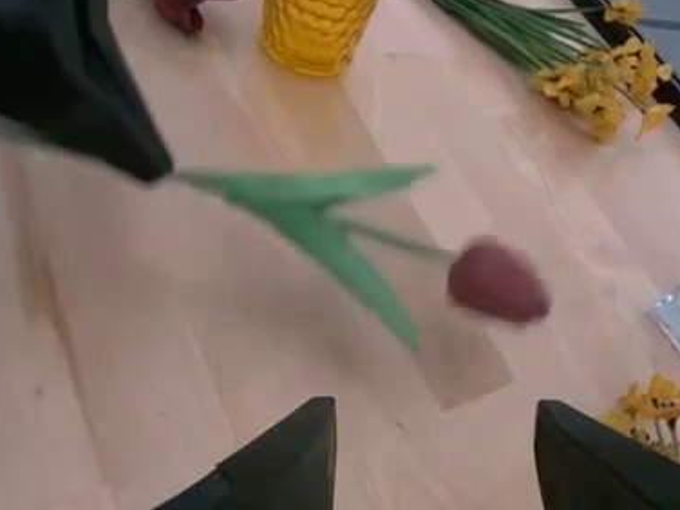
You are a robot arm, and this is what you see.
A hand sweeping in sideways from the right side of the frame would come level with which one first, the yellow vase or the sprays? -> the sprays
Scanning the image right to left, which of the sprays or the yellow vase would the arm reach last? -> the yellow vase
